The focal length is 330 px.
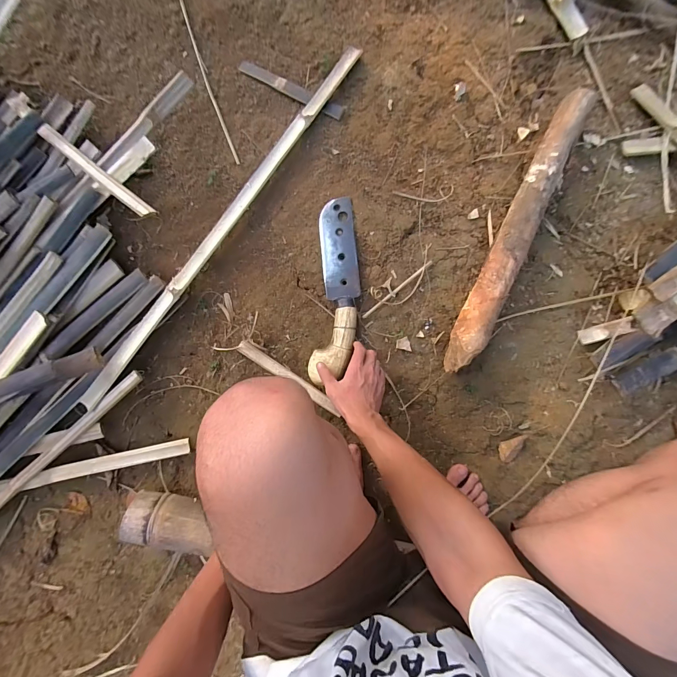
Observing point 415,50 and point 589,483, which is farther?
point 415,50

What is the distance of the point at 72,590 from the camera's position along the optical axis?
66.9 centimetres

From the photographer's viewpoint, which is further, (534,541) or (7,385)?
(7,385)

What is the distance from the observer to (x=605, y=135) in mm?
699

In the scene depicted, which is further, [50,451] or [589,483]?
[50,451]

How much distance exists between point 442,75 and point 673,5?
0.52 m

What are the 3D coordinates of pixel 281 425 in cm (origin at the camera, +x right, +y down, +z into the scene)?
(-4.0, 6.2, 23.3)

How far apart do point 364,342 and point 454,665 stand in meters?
0.48

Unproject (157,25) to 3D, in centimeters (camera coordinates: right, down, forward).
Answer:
(-39.5, -68.2, 71.0)

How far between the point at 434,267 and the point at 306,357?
322 mm

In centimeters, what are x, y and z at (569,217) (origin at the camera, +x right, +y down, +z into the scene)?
(48.8, -25.5, 69.0)

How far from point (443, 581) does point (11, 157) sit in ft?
3.08

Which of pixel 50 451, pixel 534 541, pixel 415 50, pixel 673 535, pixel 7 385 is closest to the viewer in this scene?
pixel 673 535

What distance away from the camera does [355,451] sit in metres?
0.65

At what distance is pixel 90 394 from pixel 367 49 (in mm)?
902

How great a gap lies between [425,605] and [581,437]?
0.49m

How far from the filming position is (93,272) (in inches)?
24.52

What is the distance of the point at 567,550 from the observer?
0.33 meters

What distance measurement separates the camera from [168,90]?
587mm

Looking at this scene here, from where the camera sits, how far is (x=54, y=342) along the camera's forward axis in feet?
2.06

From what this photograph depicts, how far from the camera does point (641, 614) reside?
29.2cm

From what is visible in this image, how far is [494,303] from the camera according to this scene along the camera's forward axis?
0.60 m

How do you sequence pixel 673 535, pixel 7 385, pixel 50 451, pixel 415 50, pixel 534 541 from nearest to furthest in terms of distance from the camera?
pixel 673 535, pixel 534 541, pixel 7 385, pixel 50 451, pixel 415 50
